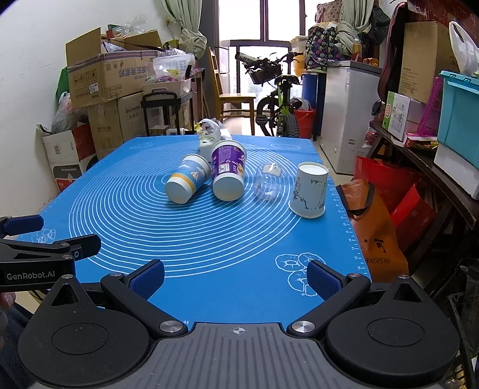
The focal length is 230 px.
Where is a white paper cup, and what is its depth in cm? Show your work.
Location: (308, 196)
Endpoints: (294, 186), (326, 194)
Span in the image = √((326 − 294)² + (194 − 186)²) = 33 px
True span ≈ 5.7 cm
Depth = focal length × true span / span in the image = 230 × 5.7 / 33 = 39.7 cm
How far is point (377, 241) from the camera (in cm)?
65.8
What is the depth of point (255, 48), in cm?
255.4
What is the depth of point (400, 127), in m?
0.794
